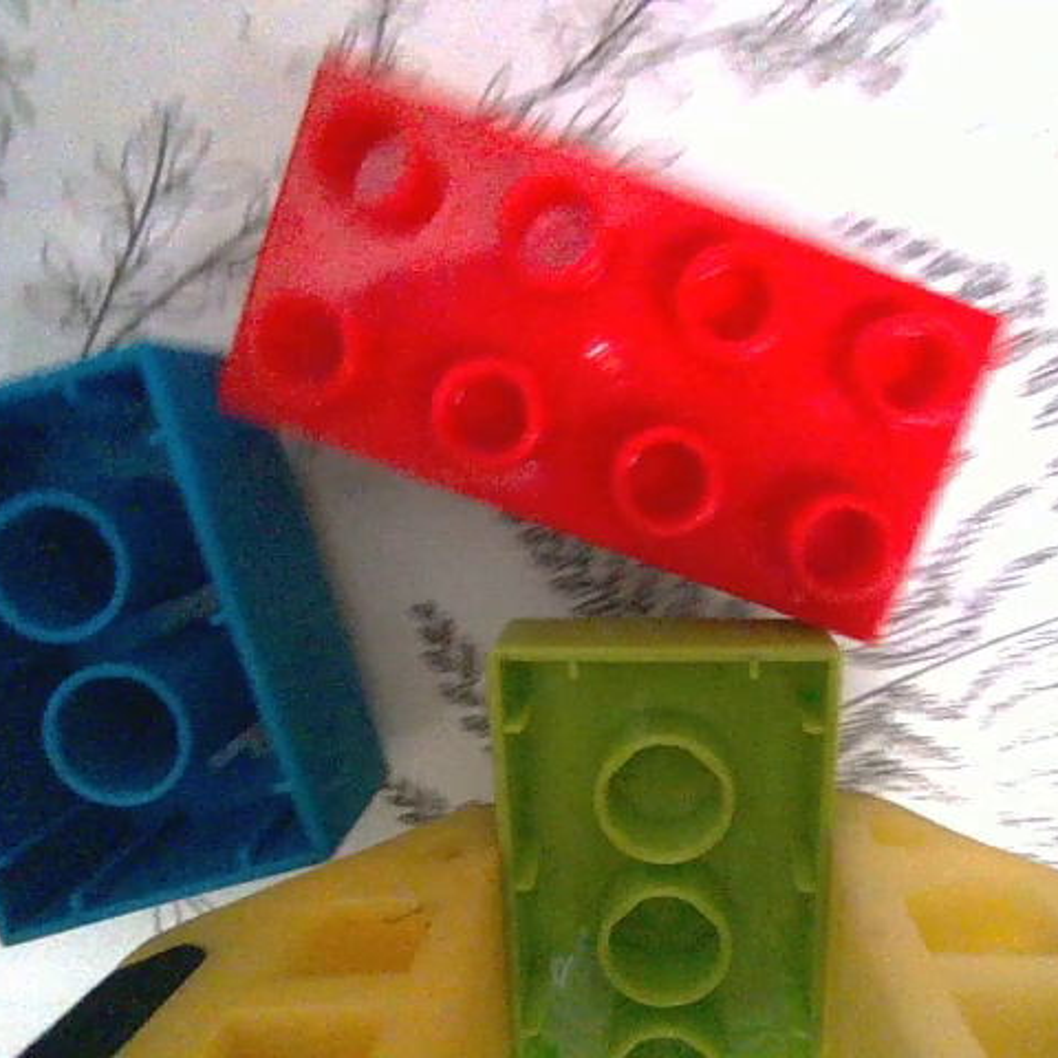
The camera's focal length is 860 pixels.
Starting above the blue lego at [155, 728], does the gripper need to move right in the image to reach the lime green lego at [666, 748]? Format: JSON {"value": "yes"}
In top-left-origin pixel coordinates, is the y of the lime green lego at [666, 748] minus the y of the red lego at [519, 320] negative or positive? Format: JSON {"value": "positive"}
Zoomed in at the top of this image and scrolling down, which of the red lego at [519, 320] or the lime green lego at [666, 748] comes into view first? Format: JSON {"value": "the red lego"}
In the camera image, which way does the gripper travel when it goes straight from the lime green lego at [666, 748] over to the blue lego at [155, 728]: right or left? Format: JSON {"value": "left"}
